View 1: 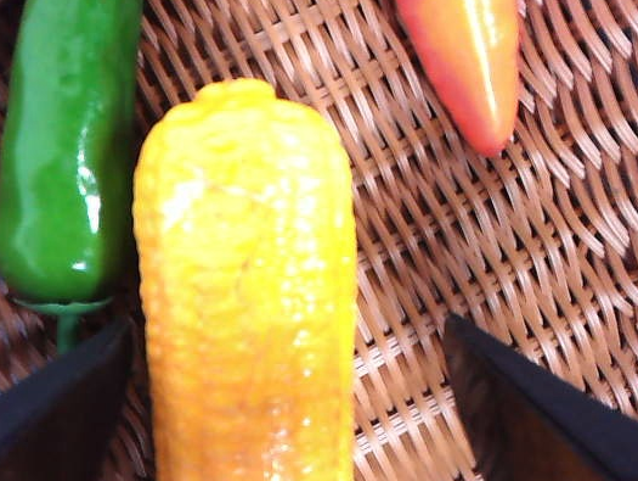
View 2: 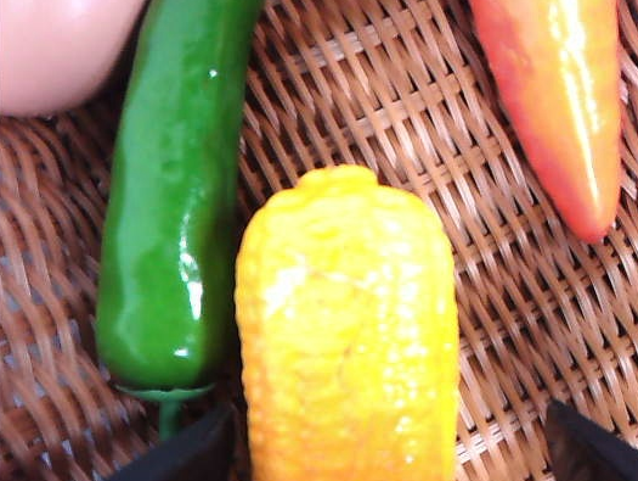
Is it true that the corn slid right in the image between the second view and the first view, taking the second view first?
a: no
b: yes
a
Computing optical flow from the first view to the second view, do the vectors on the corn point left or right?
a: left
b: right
b
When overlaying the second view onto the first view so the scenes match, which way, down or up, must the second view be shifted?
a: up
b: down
a
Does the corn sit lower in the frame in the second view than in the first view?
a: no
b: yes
b
